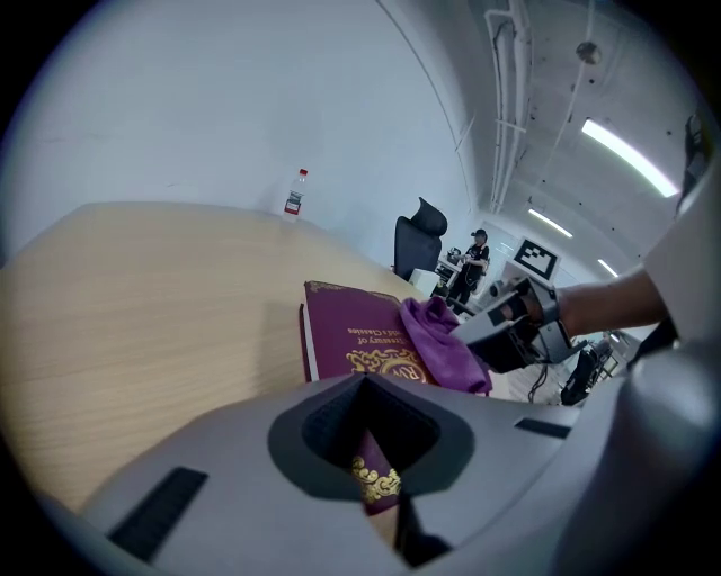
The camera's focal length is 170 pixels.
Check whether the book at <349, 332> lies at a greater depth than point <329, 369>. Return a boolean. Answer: true
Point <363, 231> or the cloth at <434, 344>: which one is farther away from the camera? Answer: point <363, 231>
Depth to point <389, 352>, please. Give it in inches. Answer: 6.0 in
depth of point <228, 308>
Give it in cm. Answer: 17.5 cm
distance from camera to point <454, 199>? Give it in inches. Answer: 91.8 in
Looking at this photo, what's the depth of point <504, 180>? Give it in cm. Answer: 229.5 cm
